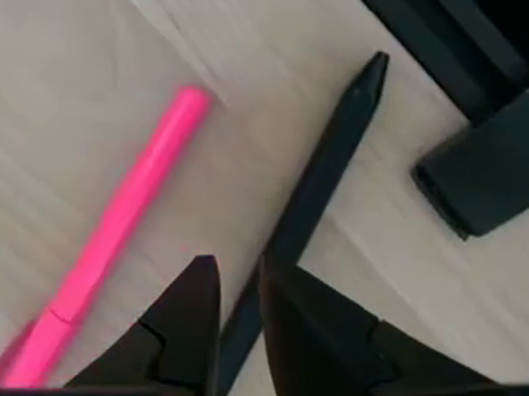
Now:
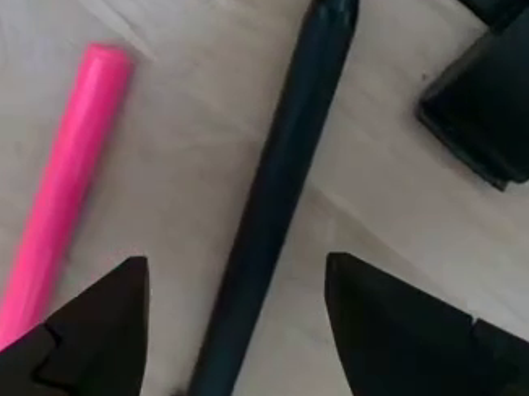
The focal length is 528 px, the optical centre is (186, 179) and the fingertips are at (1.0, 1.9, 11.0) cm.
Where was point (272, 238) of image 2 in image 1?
[294, 249]
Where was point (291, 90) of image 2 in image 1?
[324, 144]
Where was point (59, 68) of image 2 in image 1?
[151, 97]
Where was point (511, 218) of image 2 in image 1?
[469, 262]
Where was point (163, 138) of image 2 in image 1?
[222, 163]
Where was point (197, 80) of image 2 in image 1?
[253, 123]
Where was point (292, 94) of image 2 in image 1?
[324, 148]
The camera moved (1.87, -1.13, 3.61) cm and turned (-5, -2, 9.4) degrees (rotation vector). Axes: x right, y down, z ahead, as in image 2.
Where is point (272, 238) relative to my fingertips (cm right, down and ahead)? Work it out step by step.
Match in image 1: (294, 249)
Lens distortion: small
With the camera's turn undone = (294, 249) rotated by (5, 2, -9.4) degrees = (319, 183)
Shift in y = 183 - 238 = -55 px
Pixels from centre = 183 - 179 = 4 px
Depth = (focal length * move down - pixels from centre * move ahead) / shift = (528 * (-1.13) - 4 * 3.61) / (-55) = (-596.64 - 14.44) / (-55) = -611.08 / (-55) = 11.1 cm
Right of the camera = (x - centre x) * depth / focal length = (272 - 186) * 11.1 / 528 = 1.8 cm
Down from the camera = (y - centre y) * depth / focal length = (238 - 179) * 11.1 / 528 = 1.2 cm
From the fingertips = (right, down, depth) - fingertips = (1.8, 1.2, 11.1) - (1.0, 1.9, 11.0) = (0.8, -0.7, 0.1) cm
Between the fingers? yes
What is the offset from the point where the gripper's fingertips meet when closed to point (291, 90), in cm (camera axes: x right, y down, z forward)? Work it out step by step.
Match in image 1: (324, 144)
Lens distortion: small
With the camera's turn undone = (324, 144) rotated by (5, 2, -9.4) degrees = (334, 73)
Shift in x = 334 - 291 = 43 px
Pixels from centre = 334 - 186 = 148 px
Depth = (focal length * move right - pixels from centre * move ahead) / shift = (528 * 1.87 - 148 * 3.61) / 43 = (987.36 - 534.28) / 43 = 453.08 / 43 = 10.5 cm
Right of the camera = (x - centre x) * depth / focal length = (291 - 186) * 10.5 / 528 = 2.1 cm
Down from the camera = (y - centre y) * depth / focal length = (90 - 179) * 10.5 / 528 = -1.8 cm
From the fingertips = (right, down, depth) - fingertips = (2.1, -1.8, 10.5) - (1.0, 1.9, 11.0) = (1.1, -3.7, -0.5) cm
Between the fingers? no
